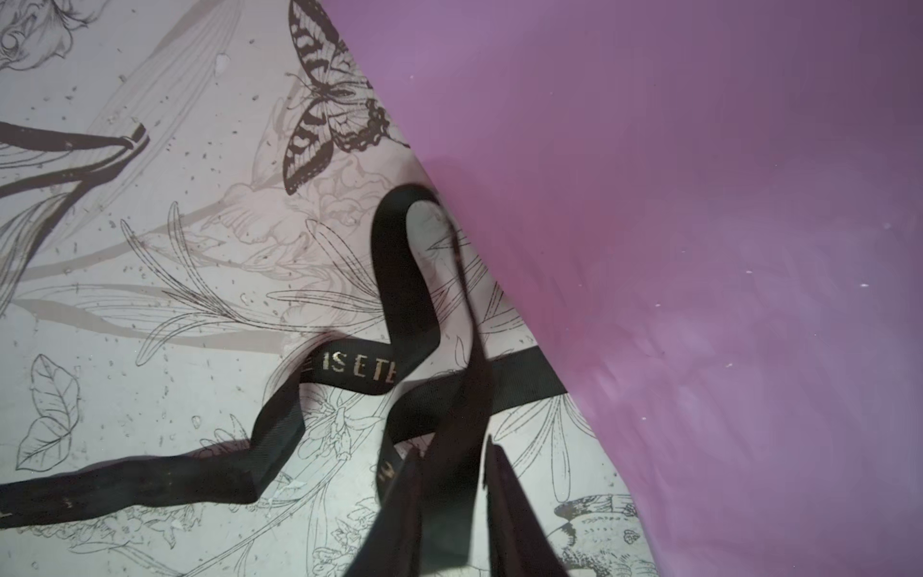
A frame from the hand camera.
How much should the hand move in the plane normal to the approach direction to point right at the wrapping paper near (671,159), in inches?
3.6 in right and 2.7 in up
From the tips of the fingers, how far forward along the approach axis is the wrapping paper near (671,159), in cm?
7.9 cm
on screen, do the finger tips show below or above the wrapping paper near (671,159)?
below
